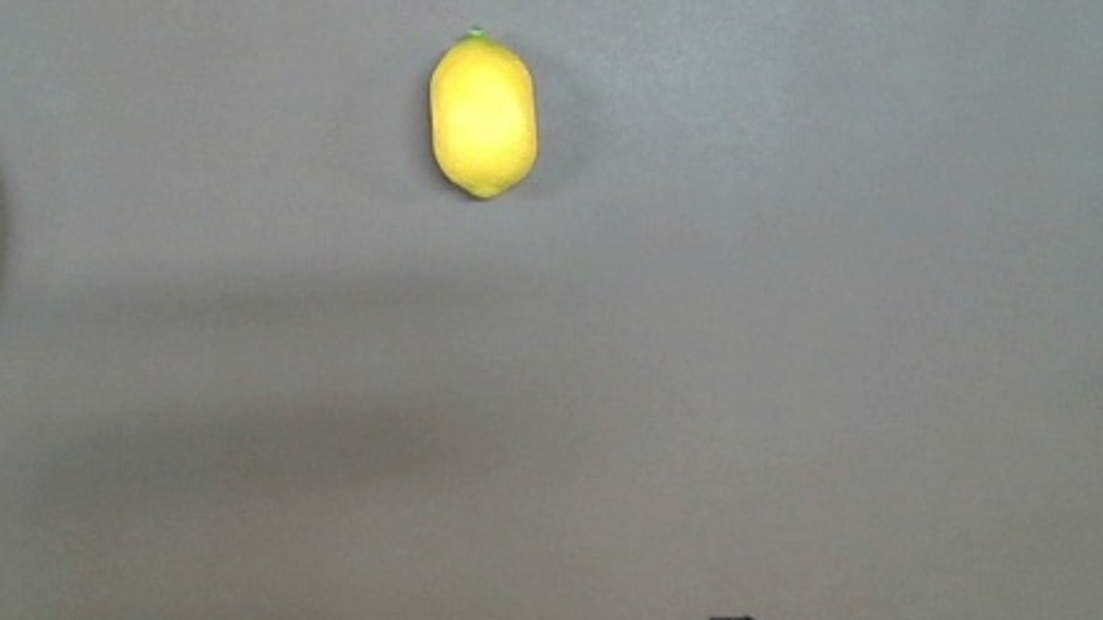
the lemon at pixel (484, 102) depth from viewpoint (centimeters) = 52.7
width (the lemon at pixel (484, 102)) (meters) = 0.057
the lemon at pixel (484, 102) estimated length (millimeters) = 91
